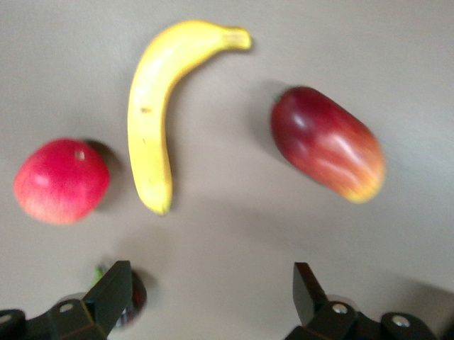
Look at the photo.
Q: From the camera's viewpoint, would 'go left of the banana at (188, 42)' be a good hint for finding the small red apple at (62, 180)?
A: Yes.
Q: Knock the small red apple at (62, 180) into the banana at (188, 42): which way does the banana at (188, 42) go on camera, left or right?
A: Right.
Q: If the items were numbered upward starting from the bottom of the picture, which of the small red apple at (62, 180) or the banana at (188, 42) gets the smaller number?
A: The small red apple.
